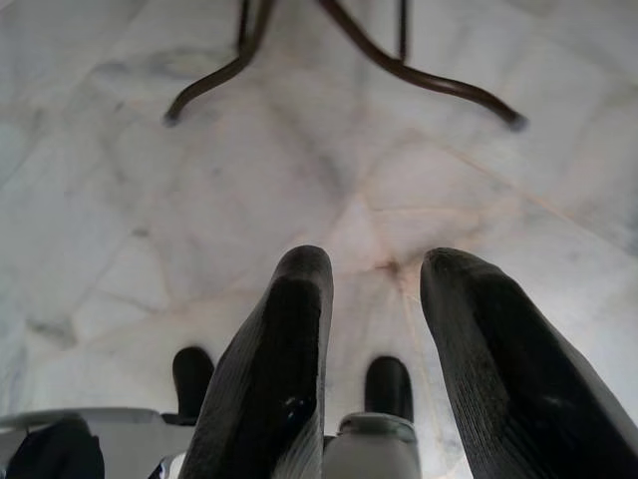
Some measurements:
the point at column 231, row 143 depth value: 32.1 inches.
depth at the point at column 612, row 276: 23.9 inches.
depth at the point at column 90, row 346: 29.0 inches.
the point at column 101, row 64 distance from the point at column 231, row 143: 14.3 inches.
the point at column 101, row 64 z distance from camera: 34.6 inches.
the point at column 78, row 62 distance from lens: 35.0 inches.
